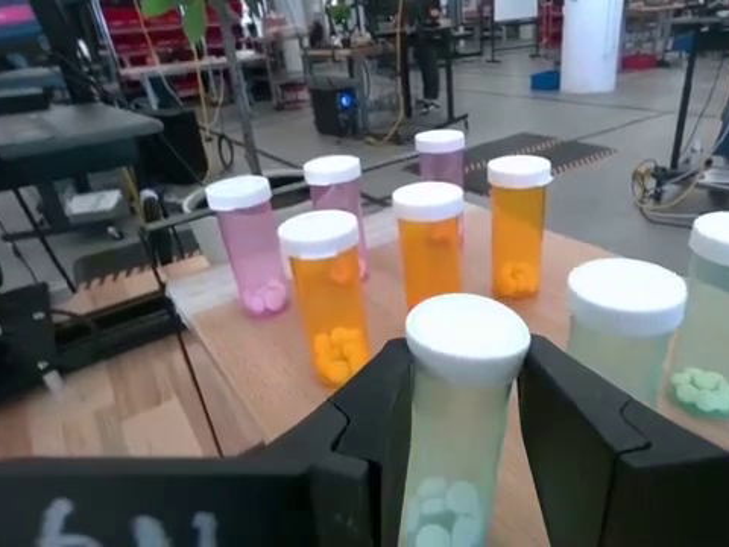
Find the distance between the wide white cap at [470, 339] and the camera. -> The camera is 9.7 cm from the wide white cap at [470, 339].
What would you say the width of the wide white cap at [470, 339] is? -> The wide white cap at [470, 339]: about 2.4 cm.
